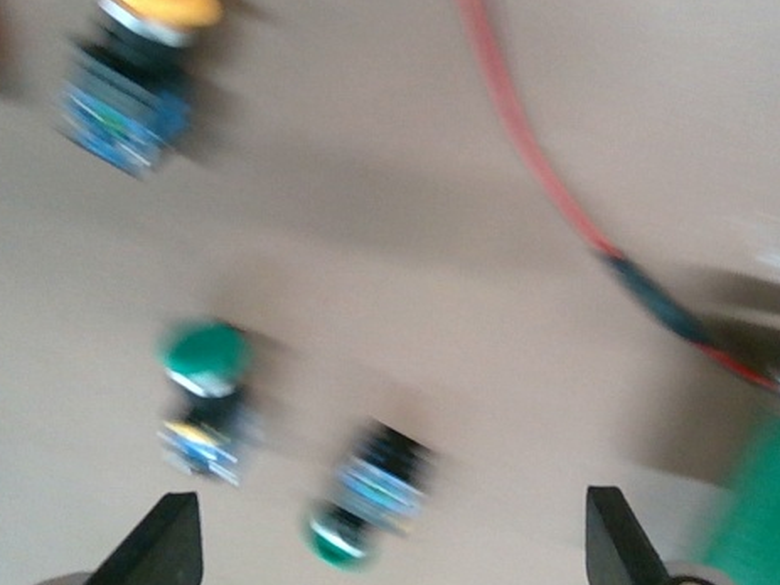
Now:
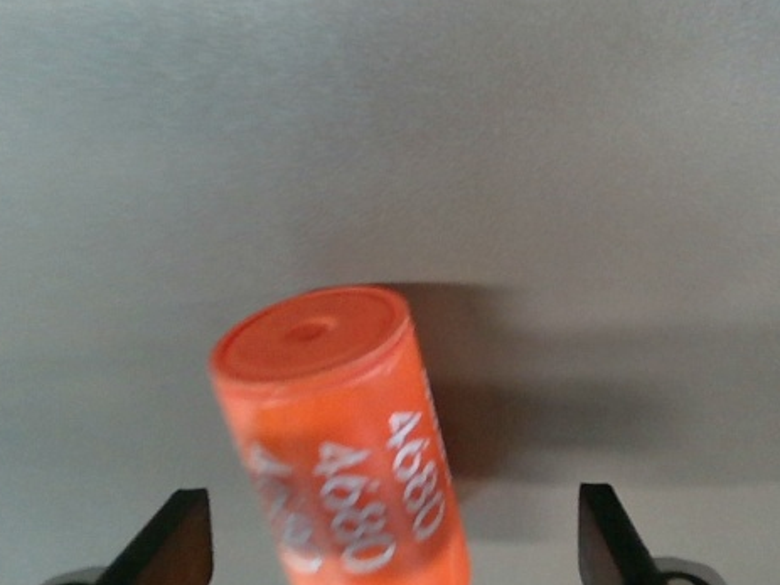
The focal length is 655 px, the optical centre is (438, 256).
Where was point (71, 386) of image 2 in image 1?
out of view
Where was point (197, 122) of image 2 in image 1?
out of view
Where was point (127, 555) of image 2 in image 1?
on the gripper
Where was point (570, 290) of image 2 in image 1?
out of view
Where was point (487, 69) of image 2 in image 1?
out of view
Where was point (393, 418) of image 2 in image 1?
out of view
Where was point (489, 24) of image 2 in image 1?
out of view
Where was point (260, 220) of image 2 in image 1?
out of view
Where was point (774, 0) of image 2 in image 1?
out of view
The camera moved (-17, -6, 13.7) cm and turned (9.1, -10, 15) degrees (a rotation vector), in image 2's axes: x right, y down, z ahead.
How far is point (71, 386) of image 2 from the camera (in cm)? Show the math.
Match in image 1: out of view, so can't triangulate
Estimated depth ≈ 20.0 cm
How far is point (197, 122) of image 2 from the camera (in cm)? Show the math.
Match in image 1: out of view, so can't triangulate
Estimated depth ≈ 15.6 cm
